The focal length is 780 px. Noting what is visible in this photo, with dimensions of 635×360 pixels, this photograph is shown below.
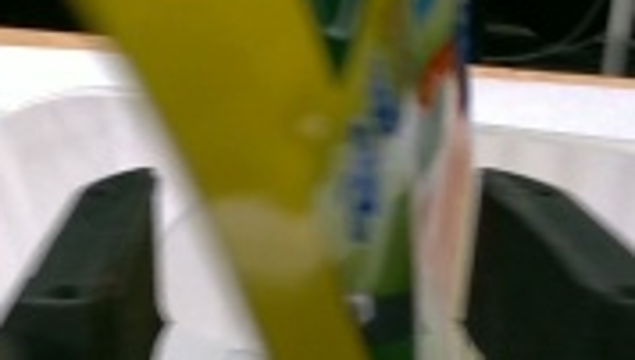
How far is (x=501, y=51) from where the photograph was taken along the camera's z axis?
6.664ft

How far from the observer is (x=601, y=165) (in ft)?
0.654

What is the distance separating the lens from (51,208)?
0.247 metres

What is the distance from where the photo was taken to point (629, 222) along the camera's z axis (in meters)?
0.204

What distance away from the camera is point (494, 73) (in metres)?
0.452

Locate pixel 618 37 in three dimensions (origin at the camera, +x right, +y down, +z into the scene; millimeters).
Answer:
(583, -278, 1576)

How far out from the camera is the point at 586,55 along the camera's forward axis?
1.895 meters

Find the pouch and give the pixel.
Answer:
(333, 44)

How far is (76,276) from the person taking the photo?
7.5cm

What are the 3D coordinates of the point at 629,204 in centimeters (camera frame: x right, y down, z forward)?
(7.8, 0.6, 20.2)

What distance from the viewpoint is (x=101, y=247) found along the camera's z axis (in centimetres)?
8.1

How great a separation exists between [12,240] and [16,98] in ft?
0.816
